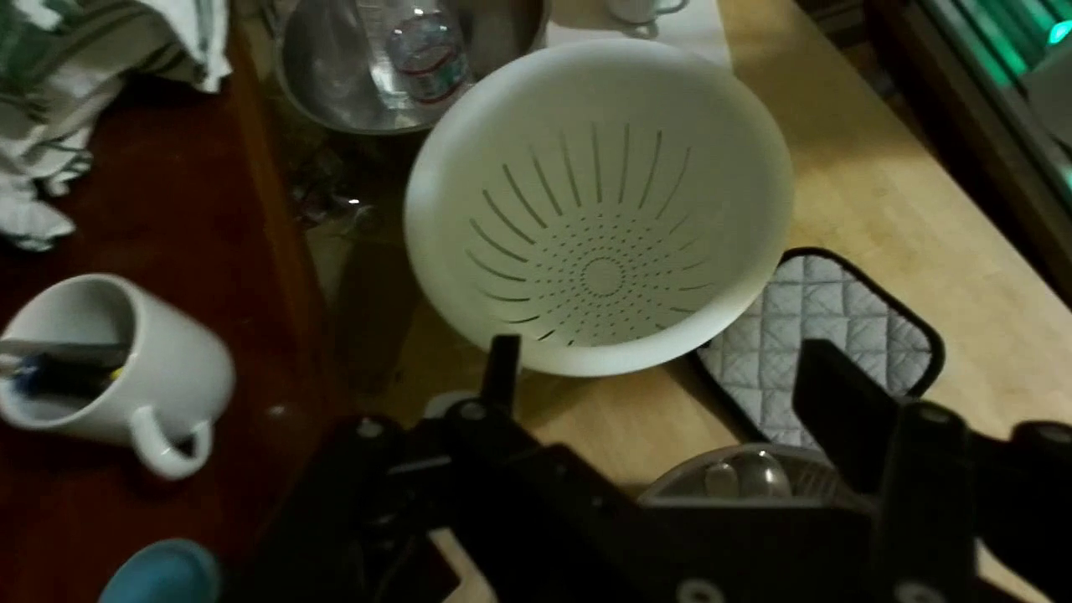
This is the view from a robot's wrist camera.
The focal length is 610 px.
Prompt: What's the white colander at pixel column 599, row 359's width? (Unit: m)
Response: 0.262 m, roughly.

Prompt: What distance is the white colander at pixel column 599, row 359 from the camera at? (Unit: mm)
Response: Approximately 374 mm.

